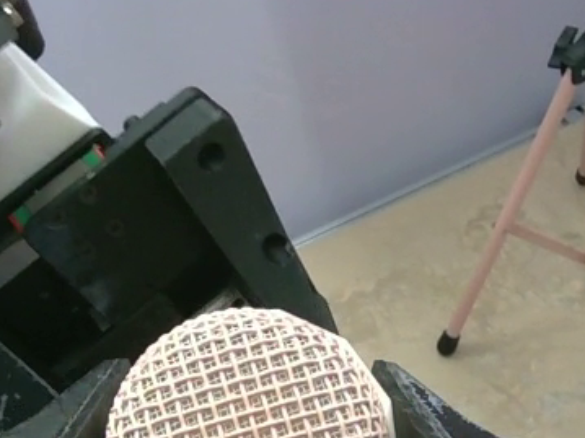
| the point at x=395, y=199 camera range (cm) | 96 |
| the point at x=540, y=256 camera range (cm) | 80 |
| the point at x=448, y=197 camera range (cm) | 91 |
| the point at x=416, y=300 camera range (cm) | 80 |
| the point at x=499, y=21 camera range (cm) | 90 |
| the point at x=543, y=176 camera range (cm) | 89 |
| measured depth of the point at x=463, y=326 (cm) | 75 |
